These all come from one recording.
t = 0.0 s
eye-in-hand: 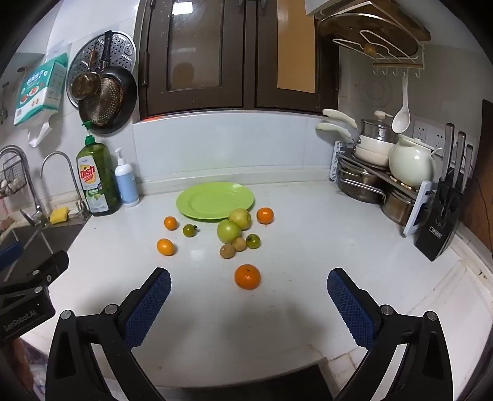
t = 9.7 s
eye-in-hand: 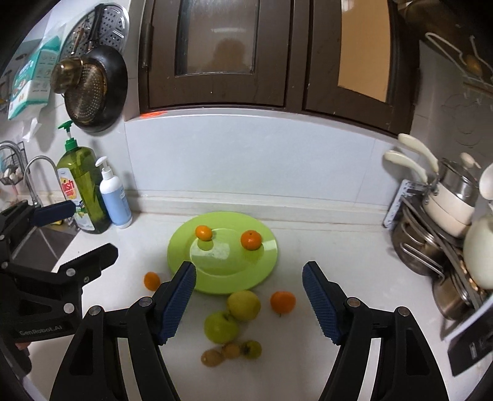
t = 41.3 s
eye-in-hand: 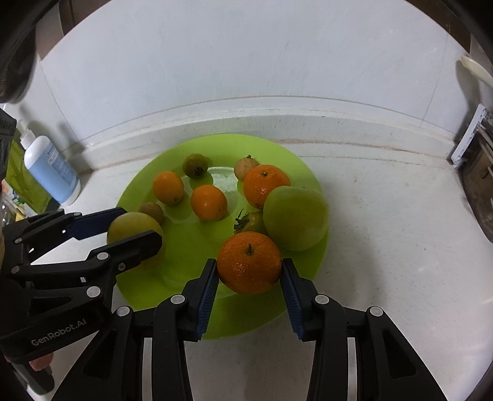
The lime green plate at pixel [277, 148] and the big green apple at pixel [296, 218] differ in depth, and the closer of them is the big green apple.
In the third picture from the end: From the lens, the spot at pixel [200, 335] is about 21.9 cm away.
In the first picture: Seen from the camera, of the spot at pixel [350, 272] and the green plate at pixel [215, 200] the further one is the green plate at pixel [215, 200].
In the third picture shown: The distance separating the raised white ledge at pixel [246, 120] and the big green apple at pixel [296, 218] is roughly 15.4 cm.
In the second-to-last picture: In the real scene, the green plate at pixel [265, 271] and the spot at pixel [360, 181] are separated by 32.7 cm, point to point.
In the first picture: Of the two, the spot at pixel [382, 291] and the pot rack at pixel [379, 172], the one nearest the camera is the spot at pixel [382, 291].
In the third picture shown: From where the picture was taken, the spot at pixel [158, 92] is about 18.1 cm away.
